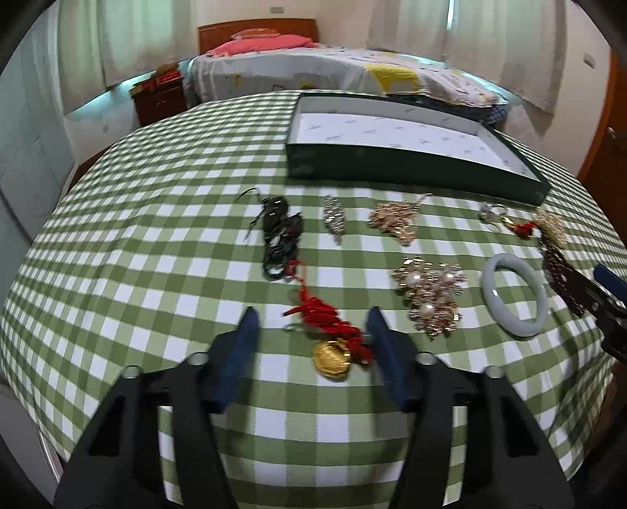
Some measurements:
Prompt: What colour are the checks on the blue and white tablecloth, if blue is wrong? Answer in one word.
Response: Green

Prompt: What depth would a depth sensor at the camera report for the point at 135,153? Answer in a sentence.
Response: The camera sees the point at 135,153 at a depth of 0.288 m.

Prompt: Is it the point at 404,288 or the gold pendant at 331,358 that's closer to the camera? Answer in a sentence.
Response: Of the point at 404,288 and the gold pendant at 331,358, the one in front from the camera's view is the gold pendant at 331,358.

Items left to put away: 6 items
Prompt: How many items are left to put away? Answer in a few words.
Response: 6 items

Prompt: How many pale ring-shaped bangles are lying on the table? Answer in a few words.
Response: Just one

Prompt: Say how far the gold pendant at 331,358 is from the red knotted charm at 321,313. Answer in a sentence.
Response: Taking depth into account, the gold pendant at 331,358 and the red knotted charm at 321,313 are 0.023 m apart.

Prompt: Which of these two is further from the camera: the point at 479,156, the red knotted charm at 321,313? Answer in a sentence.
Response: Looking at the point at 479,156 and the red knotted charm at 321,313, the one further back is the point at 479,156.

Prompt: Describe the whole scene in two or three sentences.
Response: A gripper reaches over a table with a checked cloth, where several pieces of jewellery and a shallow open box are laid out. Behind the table is a bed with a patterned cover and red pillows, with curtains along the walls.

